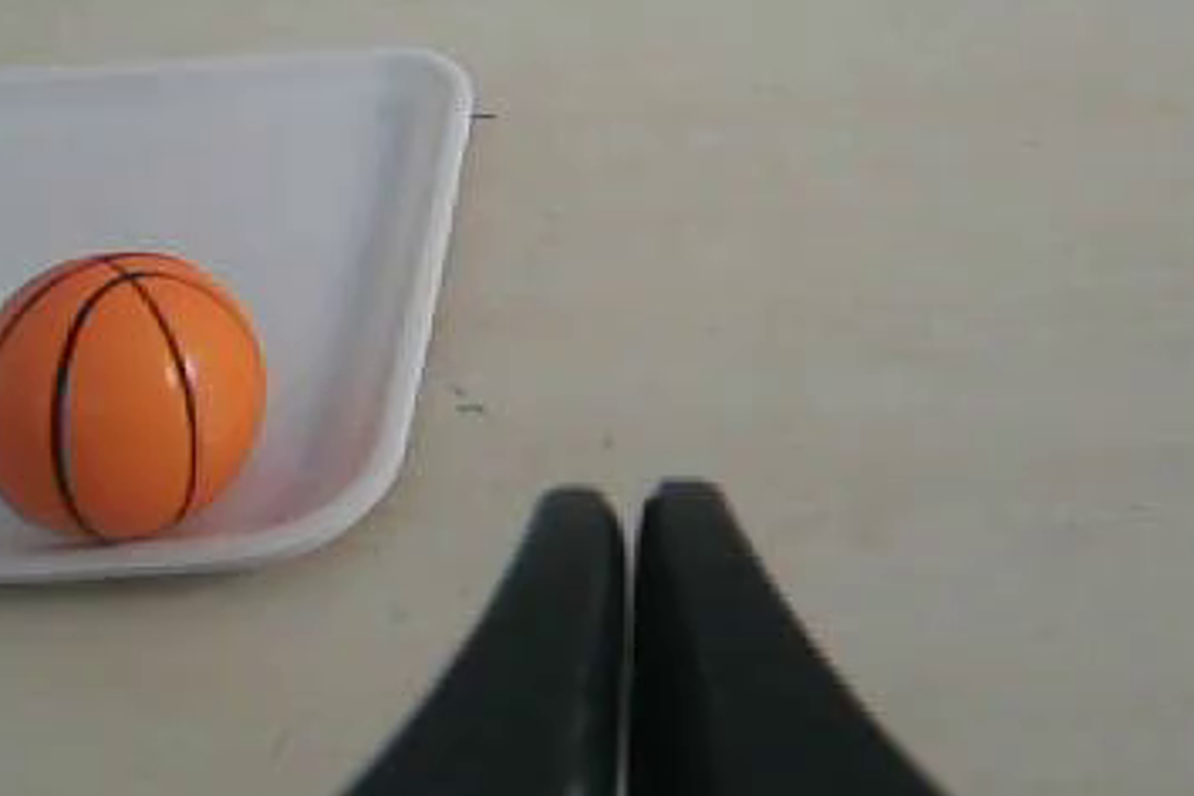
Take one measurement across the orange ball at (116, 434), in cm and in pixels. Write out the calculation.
Actual size ≈ 5.8 cm
Endpoints: (116, 254), (116, 541)
Apparent size = 541 − 254 = 287 px
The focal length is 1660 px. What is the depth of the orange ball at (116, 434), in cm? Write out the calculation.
Distance = focal length × actual size ÷ apparent size = 1660 × 5.8 ÷ 287 = 33.5 cm
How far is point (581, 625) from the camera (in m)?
0.09
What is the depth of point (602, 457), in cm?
37.1
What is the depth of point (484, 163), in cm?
46.9
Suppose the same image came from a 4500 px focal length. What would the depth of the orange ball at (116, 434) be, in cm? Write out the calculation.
Distance = focal length × actual size ÷ apparent size = 4500 × 5.8 ÷ 287 = 90.9 cm
